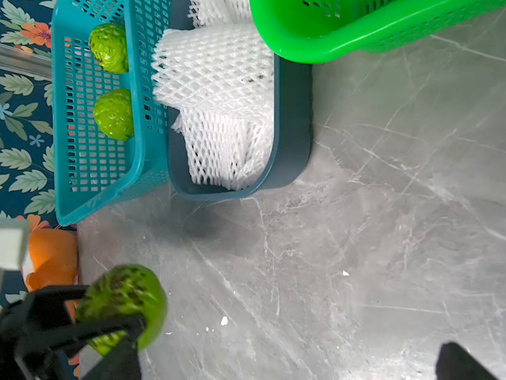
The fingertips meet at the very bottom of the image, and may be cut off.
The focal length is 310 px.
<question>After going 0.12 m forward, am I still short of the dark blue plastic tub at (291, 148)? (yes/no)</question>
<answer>yes</answer>
